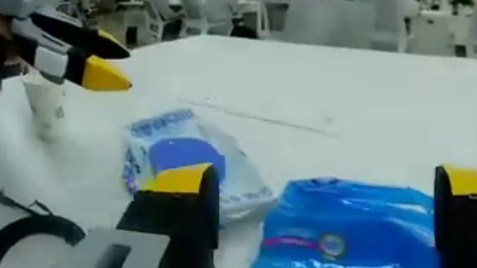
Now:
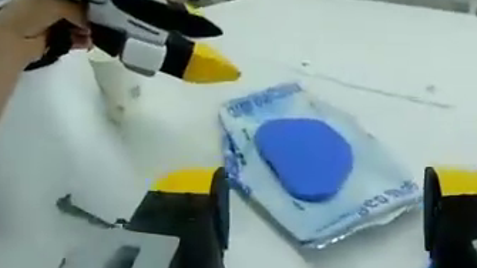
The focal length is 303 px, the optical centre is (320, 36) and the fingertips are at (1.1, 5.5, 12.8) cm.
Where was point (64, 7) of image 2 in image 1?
out of view
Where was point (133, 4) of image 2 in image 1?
[51, 25]
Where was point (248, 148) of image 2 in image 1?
[144, 161]
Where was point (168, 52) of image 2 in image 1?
[69, 60]
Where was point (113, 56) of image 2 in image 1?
[33, 67]
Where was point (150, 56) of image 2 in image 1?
[55, 63]
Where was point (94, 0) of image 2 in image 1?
[17, 16]
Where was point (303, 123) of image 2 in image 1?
[190, 141]
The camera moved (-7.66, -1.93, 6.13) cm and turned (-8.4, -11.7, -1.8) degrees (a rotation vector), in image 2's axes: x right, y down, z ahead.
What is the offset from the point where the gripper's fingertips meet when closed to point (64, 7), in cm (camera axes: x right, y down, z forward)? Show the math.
Same point in image 1: out of view, so can't triangulate
Estimated depth ≈ 16.0 cm
Right of the camera ≈ -18.6 cm
Down from the camera ≈ -2.1 cm
From the fingertips = (right, down, depth) − fingertips = (-18.6, -2.1, 16.0) − (1.1, 5.5, 12.8) = (-19.7, -7.6, 3.2) cm
Would closing now pinch that exact spot? no
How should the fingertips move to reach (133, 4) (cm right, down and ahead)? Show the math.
Same point in image 1: (51, 25)
Lens distortion: too large to triangulate
Estimated depth ≈ 23.5 cm
Right of the camera ≈ -17.0 cm
Down from the camera ≈ -2.8 cm
From the fingertips = (right, down, depth) − fingertips = (-17.0, -2.8, 23.5) − (1.1, 5.5, 12.8) = (-18.1, -8.3, 10.7) cm
Would closing now pinch that exact spot? no
